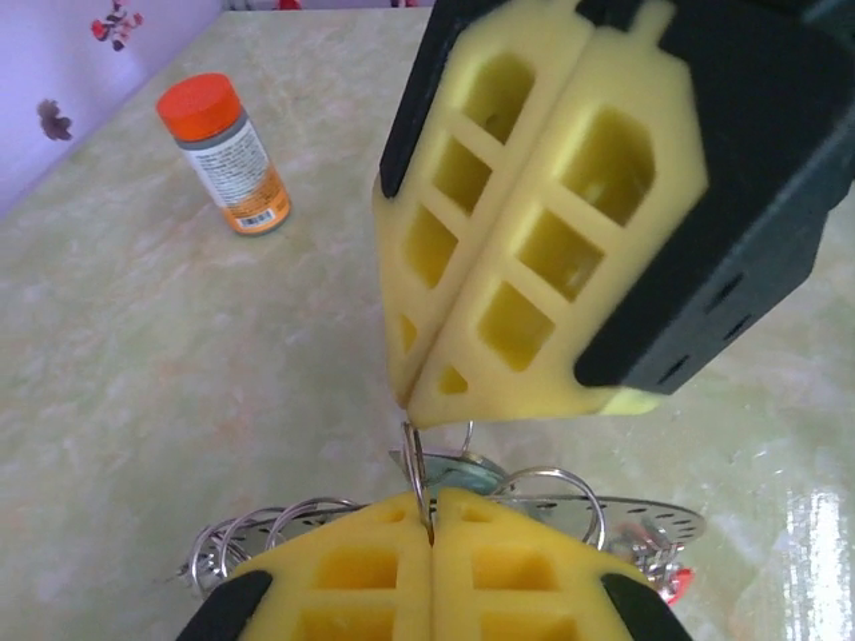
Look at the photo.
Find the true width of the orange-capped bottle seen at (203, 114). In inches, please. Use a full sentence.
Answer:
Width-wise, the orange-capped bottle seen at (203, 114) comes in at 1.9 inches.
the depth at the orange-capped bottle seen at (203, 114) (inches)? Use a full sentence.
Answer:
Along the camera's viewing axis, the orange-capped bottle seen at (203, 114) is 13.1 inches out.
